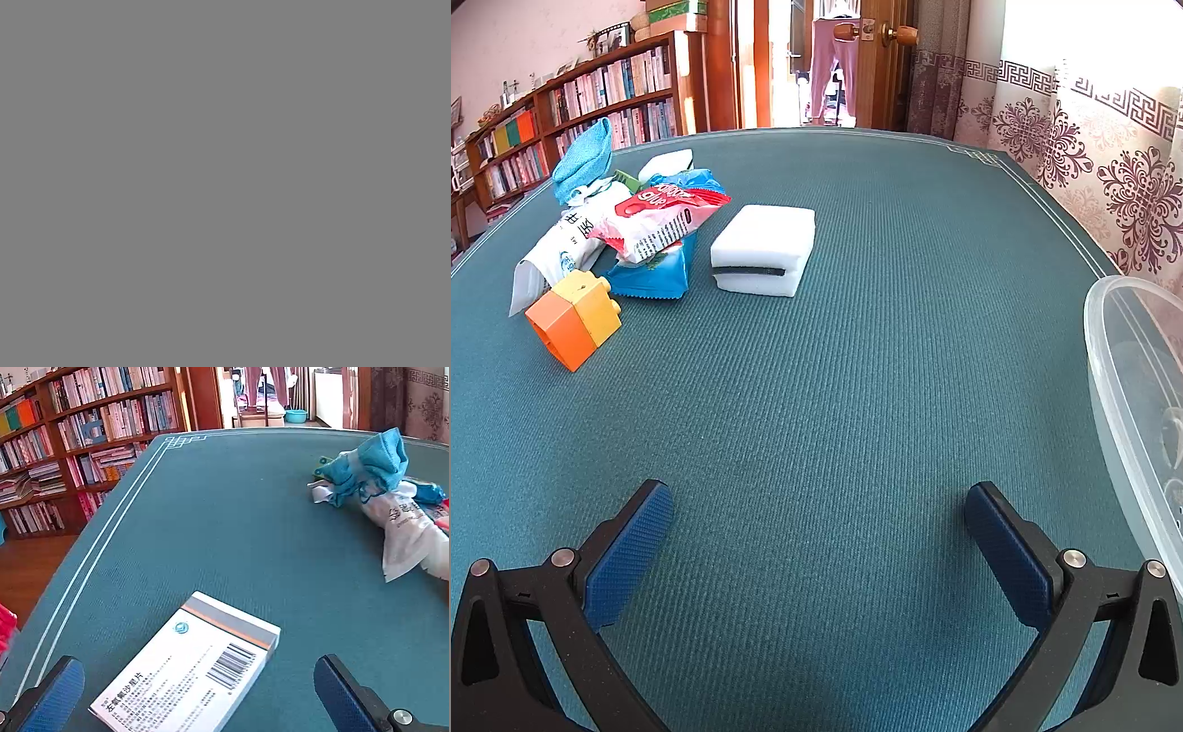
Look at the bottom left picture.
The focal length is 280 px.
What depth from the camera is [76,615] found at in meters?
0.204

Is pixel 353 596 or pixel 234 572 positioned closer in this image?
pixel 353 596

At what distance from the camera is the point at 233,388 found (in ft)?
9.146

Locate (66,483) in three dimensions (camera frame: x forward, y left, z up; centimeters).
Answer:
(152.2, 96.9, 43.6)

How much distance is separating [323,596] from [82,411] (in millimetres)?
1612

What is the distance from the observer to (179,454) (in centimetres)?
46.1

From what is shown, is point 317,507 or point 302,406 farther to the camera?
point 302,406

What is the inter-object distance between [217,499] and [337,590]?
0.177 m

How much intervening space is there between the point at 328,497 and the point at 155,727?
270 mm

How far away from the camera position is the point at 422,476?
35.6cm

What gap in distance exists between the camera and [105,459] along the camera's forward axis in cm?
144.9

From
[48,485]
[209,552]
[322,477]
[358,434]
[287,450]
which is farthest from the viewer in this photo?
[48,485]

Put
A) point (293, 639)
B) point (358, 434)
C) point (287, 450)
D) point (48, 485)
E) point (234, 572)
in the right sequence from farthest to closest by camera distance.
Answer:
point (48, 485)
point (358, 434)
point (287, 450)
point (234, 572)
point (293, 639)

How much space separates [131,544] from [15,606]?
1.486m

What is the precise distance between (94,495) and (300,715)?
1.721 metres

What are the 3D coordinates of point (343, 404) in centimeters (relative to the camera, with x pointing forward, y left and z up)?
(144.2, -73.5, 89.6)

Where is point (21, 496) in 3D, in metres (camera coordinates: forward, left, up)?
(1.556, 1.378, 0.406)

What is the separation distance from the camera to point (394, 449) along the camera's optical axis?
0.224 metres

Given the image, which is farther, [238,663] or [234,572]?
[234,572]

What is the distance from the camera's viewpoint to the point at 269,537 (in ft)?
0.852

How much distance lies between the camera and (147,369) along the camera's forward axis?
116.2 centimetres

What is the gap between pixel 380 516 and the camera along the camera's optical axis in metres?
0.238

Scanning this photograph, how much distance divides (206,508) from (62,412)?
1.515 m
